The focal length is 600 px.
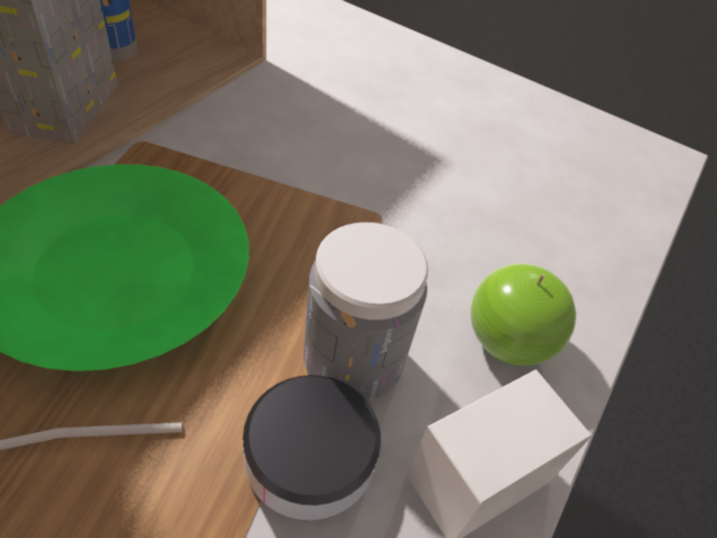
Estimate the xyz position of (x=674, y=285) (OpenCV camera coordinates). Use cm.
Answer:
(96.7, 5.1, 185.0)

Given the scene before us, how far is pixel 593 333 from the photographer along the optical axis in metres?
0.49

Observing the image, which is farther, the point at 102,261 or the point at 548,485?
the point at 102,261

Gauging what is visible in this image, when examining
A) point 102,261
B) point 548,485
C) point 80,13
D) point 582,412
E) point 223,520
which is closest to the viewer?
point 223,520

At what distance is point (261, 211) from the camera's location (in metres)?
0.54

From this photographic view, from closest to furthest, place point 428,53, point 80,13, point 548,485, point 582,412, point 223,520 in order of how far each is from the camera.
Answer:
point 223,520, point 548,485, point 582,412, point 80,13, point 428,53

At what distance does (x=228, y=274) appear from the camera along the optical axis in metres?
0.46

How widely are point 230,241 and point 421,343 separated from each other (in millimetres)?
172

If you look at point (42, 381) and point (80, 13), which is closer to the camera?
point (42, 381)

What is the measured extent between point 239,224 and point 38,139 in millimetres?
224

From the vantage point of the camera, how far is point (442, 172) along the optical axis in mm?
603

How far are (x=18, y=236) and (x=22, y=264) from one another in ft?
0.09

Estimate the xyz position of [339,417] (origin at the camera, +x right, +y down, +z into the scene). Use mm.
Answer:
(-12, 93, 377)

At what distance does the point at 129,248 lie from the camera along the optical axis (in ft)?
1.60

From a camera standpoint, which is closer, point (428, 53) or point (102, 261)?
point (102, 261)

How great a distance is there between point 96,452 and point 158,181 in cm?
23.7

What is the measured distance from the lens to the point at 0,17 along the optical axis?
470 mm

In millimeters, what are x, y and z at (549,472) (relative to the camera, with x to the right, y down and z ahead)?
(116, 123, 367)

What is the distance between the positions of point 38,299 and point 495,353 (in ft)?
1.10

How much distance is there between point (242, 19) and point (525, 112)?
336 millimetres

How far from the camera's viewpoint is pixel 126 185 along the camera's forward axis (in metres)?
0.52

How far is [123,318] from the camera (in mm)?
443

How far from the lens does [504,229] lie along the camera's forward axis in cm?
55.9
